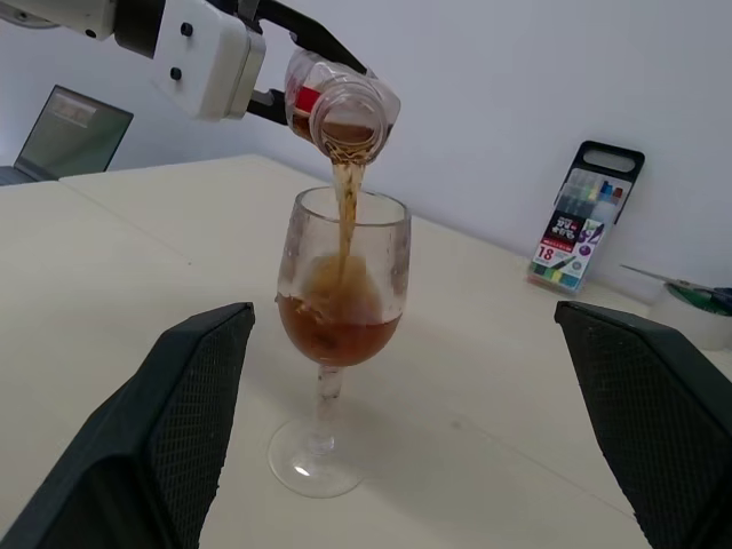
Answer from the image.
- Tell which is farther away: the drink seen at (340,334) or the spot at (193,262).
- The spot at (193,262)
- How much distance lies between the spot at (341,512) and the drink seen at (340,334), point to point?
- Approx. 11.5 centimetres
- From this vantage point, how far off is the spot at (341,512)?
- Approx. 25.7 centimetres
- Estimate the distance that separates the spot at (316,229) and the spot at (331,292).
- Approx. 3.0 centimetres
